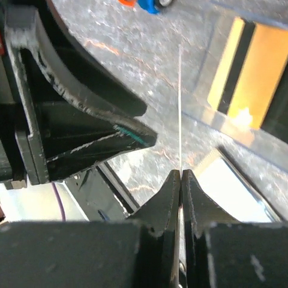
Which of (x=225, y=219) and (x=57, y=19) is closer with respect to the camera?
(x=225, y=219)

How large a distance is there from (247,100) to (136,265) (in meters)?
0.226

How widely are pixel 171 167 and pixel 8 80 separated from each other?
0.817 feet

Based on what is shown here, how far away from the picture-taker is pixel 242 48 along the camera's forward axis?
0.224 meters

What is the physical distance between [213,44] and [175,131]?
4.53 inches

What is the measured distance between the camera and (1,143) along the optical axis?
5.41 inches

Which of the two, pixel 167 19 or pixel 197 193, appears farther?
pixel 167 19

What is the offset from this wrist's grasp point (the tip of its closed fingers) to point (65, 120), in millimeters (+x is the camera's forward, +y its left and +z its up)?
(6, 65, 31)

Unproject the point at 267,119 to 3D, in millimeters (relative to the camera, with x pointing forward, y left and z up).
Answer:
(234, -119, 24)

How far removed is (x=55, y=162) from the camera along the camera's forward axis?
6.75 inches

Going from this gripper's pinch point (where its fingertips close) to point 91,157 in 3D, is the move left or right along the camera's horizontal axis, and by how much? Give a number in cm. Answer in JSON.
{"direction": "left", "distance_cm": 5.7}

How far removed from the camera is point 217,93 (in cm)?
25.1

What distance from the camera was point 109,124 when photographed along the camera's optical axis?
16.6 cm

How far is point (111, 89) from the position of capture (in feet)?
0.628

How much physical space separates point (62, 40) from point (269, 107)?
7.13 inches

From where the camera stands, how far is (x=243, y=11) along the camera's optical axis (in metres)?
0.235

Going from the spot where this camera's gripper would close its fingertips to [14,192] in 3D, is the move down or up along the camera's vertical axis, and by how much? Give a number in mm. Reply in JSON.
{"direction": "down", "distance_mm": 127}

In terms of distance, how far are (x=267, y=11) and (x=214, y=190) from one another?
19.7 centimetres

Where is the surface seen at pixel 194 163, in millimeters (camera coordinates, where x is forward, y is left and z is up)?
(316, -63, -24)

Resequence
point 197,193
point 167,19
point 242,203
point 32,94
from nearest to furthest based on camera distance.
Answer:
1. point 197,193
2. point 32,94
3. point 242,203
4. point 167,19

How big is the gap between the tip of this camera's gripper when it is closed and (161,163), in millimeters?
212

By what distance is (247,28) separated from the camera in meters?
0.217

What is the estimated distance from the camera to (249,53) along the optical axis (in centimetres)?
21.9

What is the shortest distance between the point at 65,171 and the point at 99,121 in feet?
0.131

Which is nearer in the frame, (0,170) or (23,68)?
(23,68)

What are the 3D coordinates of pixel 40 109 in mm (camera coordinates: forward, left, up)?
(141, 52, 18)

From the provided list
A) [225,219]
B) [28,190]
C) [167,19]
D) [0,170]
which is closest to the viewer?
[225,219]
